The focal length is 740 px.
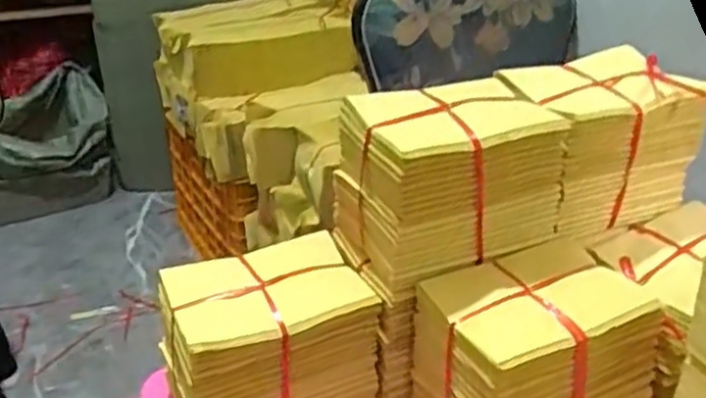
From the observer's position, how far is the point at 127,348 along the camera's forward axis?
1.949 m

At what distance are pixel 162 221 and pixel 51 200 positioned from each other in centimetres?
39.2

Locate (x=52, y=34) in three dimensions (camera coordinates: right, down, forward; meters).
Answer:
(-1.071, -0.585, 2.633)

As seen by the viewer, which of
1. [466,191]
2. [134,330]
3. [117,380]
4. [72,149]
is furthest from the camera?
[72,149]

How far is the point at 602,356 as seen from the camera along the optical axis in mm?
558

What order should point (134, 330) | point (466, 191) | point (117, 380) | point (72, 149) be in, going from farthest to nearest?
point (72, 149) → point (134, 330) → point (117, 380) → point (466, 191)

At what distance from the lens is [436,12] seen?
130.7 centimetres

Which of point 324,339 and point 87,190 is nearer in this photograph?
point 324,339

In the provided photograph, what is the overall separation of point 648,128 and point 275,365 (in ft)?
1.250

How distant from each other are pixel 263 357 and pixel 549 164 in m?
0.279

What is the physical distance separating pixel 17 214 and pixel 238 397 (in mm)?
2164

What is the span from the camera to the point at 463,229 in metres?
0.598

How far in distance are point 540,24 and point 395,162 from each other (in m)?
0.945

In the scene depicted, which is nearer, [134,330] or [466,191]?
[466,191]

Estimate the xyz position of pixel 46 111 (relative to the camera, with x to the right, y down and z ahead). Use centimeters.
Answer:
(-98.3, -28.2, 237.3)

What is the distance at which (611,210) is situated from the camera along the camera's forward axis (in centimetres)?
67.9

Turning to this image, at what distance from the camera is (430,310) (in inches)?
24.42

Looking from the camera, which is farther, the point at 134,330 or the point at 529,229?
the point at 134,330

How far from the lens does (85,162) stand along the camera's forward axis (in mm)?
2511

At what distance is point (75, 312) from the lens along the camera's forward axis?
2016 mm

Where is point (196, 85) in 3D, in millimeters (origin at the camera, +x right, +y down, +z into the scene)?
(-423, -306, 1998)

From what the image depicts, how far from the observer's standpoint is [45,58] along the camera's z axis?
105.57 inches

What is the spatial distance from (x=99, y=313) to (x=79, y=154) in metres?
0.687
